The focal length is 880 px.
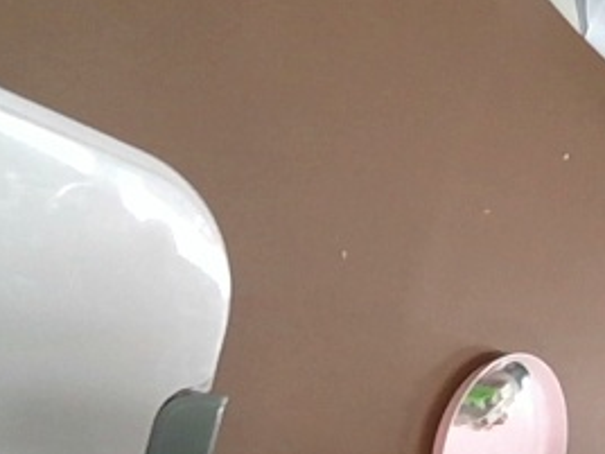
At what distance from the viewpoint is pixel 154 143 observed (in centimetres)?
53.7

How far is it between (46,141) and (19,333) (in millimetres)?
69

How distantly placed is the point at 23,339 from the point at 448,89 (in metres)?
0.45

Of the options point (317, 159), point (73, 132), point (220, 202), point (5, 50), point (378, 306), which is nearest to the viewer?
point (73, 132)

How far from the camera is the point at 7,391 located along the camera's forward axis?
328mm

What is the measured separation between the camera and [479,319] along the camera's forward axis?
2.412ft

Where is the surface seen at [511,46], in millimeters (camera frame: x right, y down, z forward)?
(179, -154, 746)

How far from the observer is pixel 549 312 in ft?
2.64

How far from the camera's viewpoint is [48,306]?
1.105ft

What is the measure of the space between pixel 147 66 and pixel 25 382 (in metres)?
0.25

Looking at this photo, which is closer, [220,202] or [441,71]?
[220,202]

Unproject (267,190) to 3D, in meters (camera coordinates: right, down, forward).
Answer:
(-0.020, -0.023, 0.588)

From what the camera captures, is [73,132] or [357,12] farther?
[357,12]

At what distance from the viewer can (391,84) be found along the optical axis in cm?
65.8

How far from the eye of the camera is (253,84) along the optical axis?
22.80 inches

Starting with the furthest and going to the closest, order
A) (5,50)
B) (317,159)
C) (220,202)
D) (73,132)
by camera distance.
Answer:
1. (317,159)
2. (220,202)
3. (5,50)
4. (73,132)

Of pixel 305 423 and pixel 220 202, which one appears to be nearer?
pixel 220 202

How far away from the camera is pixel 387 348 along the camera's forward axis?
665mm

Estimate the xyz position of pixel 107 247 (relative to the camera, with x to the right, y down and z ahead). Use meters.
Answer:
(-0.072, 0.009, 0.351)

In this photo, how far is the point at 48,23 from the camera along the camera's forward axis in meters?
0.50

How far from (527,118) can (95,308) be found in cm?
51.6

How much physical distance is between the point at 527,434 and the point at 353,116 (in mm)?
335

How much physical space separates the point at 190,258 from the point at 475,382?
40.2cm
